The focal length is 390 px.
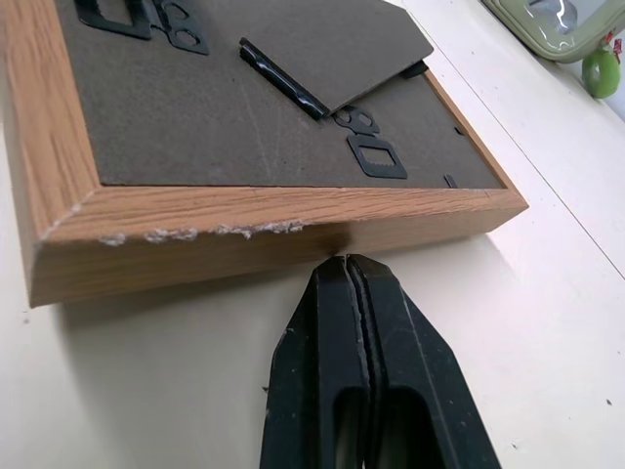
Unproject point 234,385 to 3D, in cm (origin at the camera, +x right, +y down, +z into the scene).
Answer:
(-1.8, 3.6, 9.0)

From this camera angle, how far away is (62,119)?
6.0 cm

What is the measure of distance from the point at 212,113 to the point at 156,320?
0.049 metres

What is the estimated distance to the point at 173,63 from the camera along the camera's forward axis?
0.084 meters

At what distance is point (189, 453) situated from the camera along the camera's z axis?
79 millimetres

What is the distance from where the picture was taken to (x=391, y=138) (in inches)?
4.86

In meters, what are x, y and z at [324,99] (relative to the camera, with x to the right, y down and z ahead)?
(0.004, -0.037, 0.106)

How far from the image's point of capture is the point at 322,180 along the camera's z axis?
0.294 ft

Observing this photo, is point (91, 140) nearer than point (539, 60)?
Yes

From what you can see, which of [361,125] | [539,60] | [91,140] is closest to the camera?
[91,140]

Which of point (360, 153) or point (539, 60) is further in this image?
point (539, 60)

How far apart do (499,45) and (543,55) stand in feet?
0.251

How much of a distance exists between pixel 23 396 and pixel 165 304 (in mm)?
31

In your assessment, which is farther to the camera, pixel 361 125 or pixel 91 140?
pixel 361 125

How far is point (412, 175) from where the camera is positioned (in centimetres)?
11.8

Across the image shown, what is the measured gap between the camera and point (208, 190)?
68 millimetres

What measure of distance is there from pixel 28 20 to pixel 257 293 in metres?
0.075

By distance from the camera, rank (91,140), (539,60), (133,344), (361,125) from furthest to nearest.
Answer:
(539,60) → (361,125) → (133,344) → (91,140)

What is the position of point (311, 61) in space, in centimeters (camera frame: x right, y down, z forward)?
(0.0, -5.0, 11.1)

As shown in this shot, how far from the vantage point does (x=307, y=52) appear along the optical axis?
0.367ft

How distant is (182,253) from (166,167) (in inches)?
0.60

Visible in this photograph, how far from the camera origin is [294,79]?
103 millimetres

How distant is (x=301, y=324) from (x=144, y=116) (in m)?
0.048
